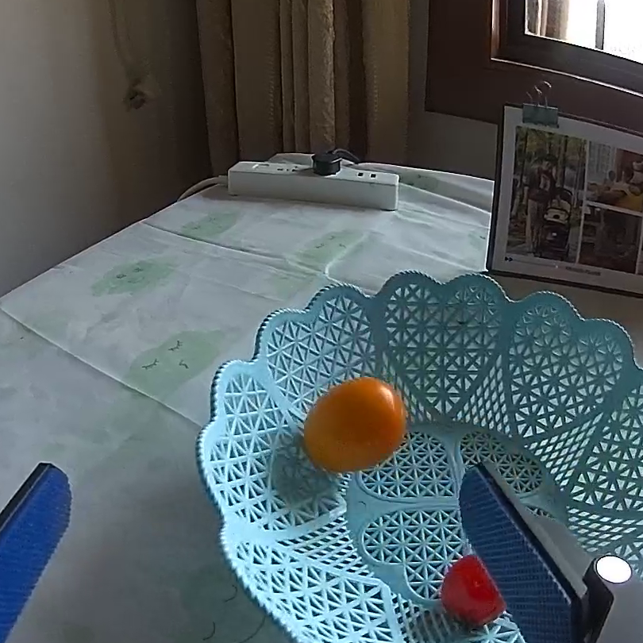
the orange at <356, 422> how wide
Answer in meters. Roughly is fine. Answer: about 0.04 m
Distance of the white power strip from the lens, in meters? Roughly is fine. Answer: about 0.49 m
